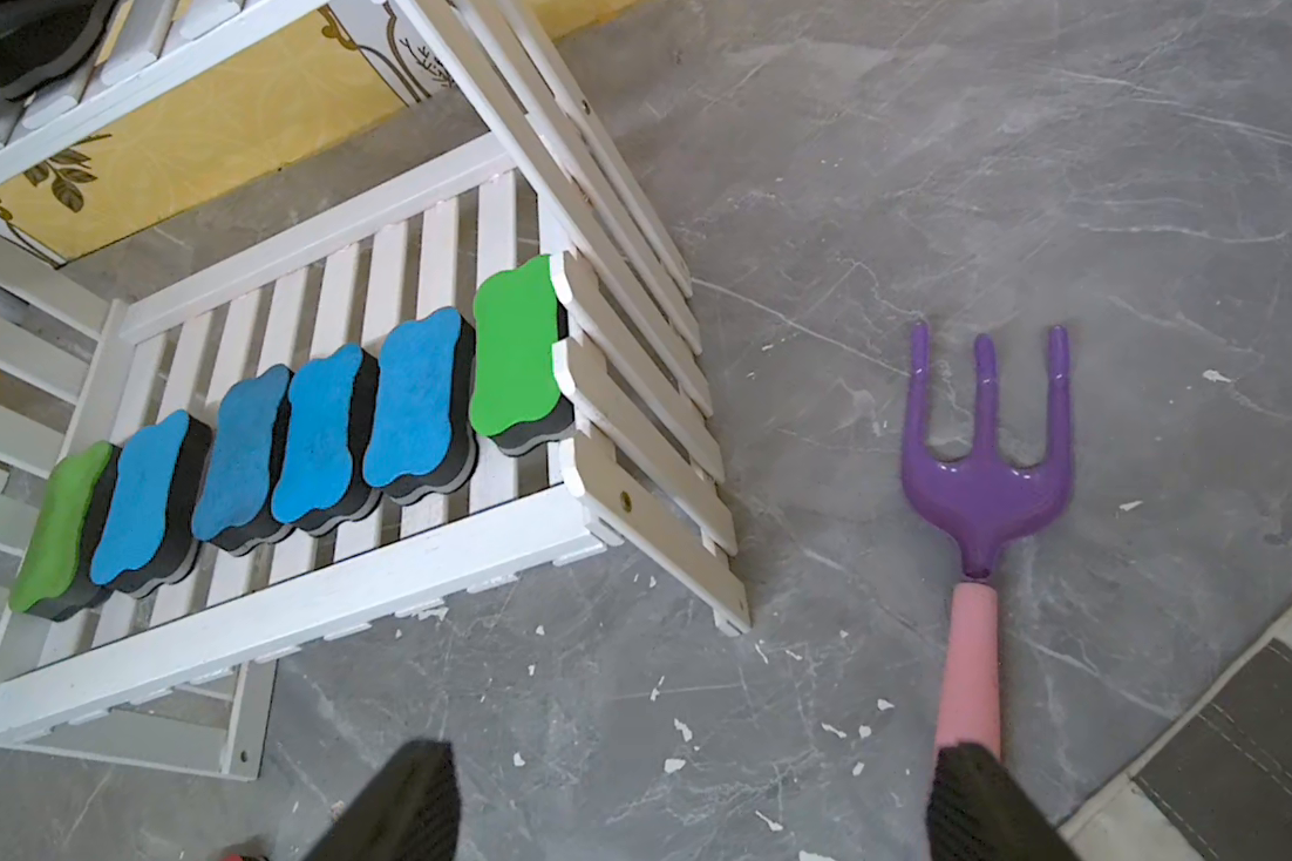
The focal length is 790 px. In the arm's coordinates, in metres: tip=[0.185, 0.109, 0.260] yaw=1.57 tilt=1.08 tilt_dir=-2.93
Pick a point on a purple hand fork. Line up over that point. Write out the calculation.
Purple hand fork: at (977, 496)
Going straight down, the gripper lands at: (931, 857)
Offset right in the image ≈ 0.041 m
Offset up in the image ≈ 0.125 m
Image right, in the arm's axes = (cos(yaw), sin(yaw)) = (cos(1.57), sin(1.57)) = (0.001, 1.000)
Image up, in the arm's axes = (-sin(yaw), cos(yaw)) = (-1.000, 0.001)
Move = offset right × image right + offset up × image up = 0.041 × (0.001, 1.000) + 0.125 × (-1.000, 0.001) = (-0.125, 0.041) m
Target = tip + move = (0.185, 0.109) + (-0.125, 0.041) = (0.060, 0.150) m
Length of the move = √((-0.125)² + 0.041²) = 0.132 m
Lined up to begin with (within 0.02 m)? 0.132 ≥ 0.02, so no
